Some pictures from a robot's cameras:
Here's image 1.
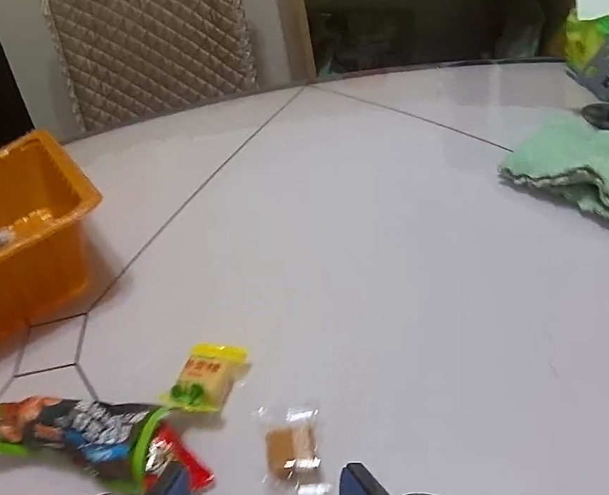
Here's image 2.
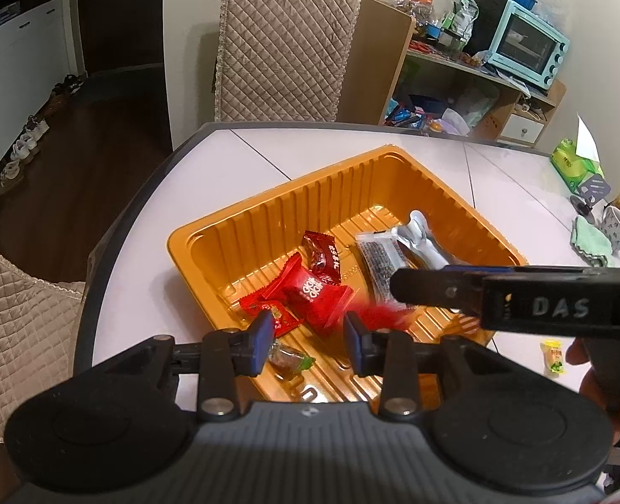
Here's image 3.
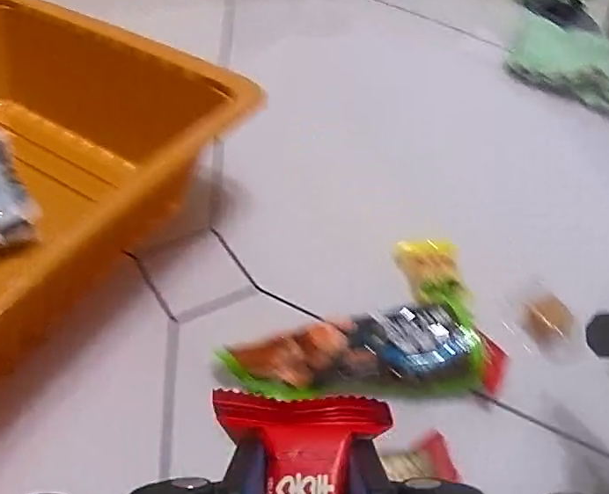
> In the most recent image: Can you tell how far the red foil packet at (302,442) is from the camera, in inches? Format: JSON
{"estimate_in": 5.1}
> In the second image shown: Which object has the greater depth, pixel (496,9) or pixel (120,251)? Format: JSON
{"estimate": "pixel (496,9)"}
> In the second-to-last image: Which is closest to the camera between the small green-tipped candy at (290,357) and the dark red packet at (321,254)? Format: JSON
{"estimate": "small green-tipped candy"}
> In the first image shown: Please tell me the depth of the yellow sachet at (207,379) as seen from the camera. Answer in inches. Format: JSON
{"estimate_in": 9.6}
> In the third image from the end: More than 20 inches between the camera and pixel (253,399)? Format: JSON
{"estimate": false}
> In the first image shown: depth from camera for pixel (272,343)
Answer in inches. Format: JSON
{"estimate_in": 10.8}
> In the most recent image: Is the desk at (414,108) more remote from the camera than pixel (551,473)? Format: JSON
{"estimate": true}
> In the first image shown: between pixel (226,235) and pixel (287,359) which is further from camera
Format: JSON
{"estimate": "pixel (226,235)"}
